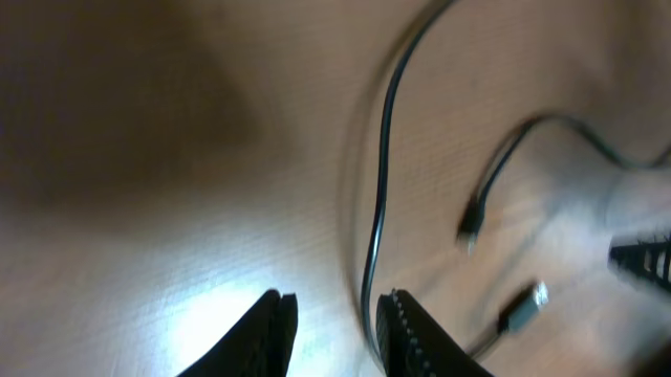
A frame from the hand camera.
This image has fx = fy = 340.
> Between the surface at (x=224, y=170) and the surface at (x=576, y=179), which is nearer the lens?
The surface at (x=224, y=170).
> Camera-to-surface at (x=484, y=329) range?
22.4cm.
> i need the depth for the surface at (x=166, y=220)
14.4cm.
> How far away from the viewer does the surface at (x=369, y=238) sit?
18.4cm.
